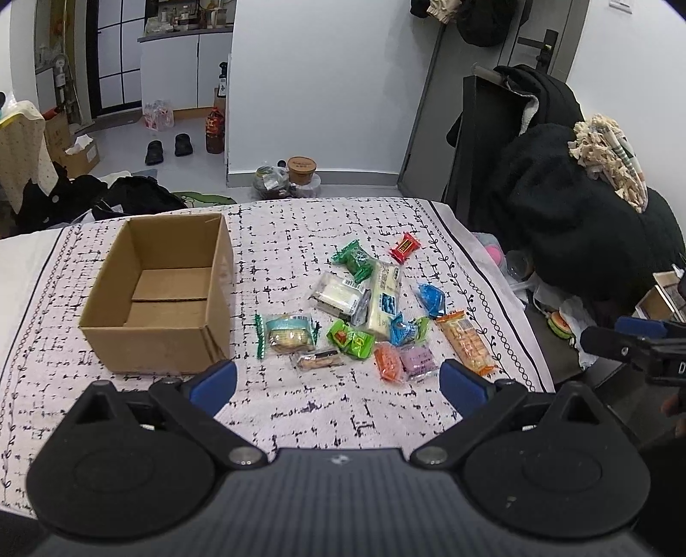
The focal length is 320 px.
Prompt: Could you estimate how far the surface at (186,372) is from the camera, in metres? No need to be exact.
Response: 0.33m

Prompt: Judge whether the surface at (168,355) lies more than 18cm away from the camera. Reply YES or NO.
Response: YES

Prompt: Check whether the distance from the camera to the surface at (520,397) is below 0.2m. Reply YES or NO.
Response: YES

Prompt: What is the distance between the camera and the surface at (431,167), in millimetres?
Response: 1405mm

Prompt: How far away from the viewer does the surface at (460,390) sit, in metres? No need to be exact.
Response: 0.11m

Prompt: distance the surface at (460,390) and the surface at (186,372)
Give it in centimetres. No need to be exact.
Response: 31cm

